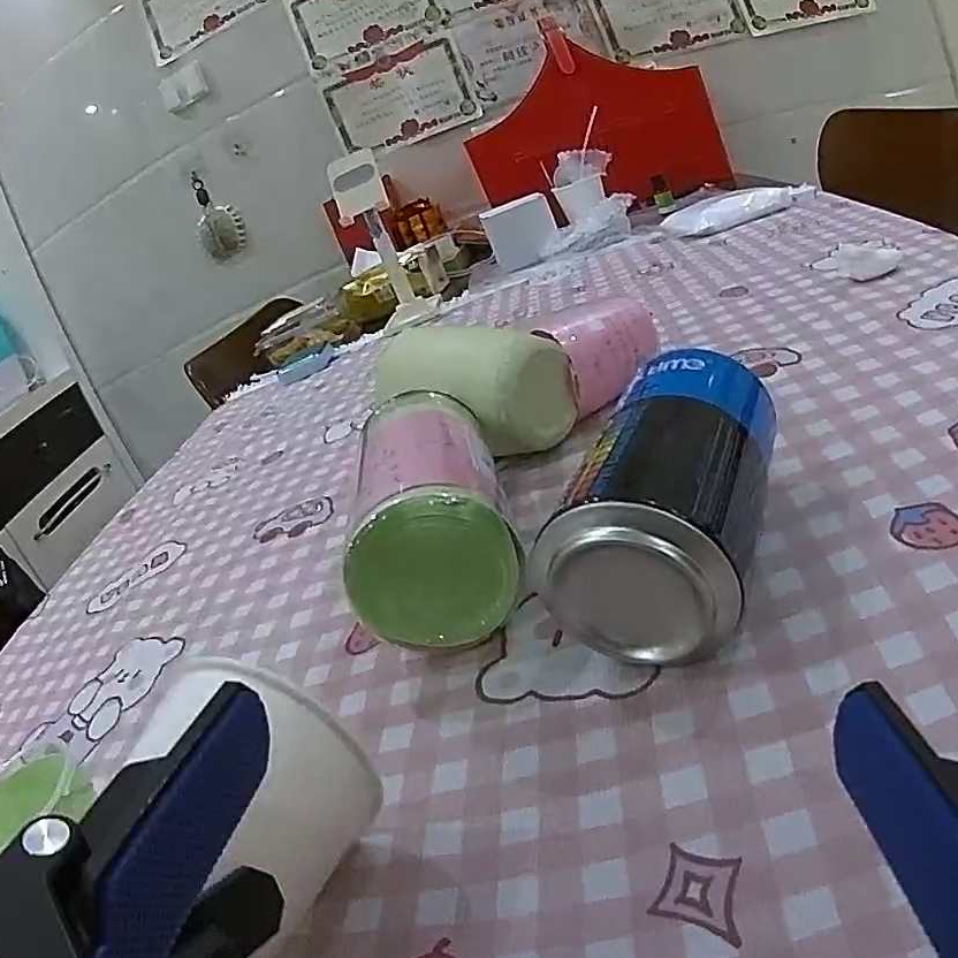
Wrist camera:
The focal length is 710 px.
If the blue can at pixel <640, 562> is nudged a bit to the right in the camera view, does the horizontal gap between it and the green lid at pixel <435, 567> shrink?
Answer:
no
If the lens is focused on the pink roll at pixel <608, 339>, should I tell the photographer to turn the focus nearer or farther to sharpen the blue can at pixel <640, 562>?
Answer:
nearer
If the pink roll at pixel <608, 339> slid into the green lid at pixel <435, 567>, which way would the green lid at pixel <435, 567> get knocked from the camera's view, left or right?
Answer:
left
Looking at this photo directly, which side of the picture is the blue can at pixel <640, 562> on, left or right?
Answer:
right
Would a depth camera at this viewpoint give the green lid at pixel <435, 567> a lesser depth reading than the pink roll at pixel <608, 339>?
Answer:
yes
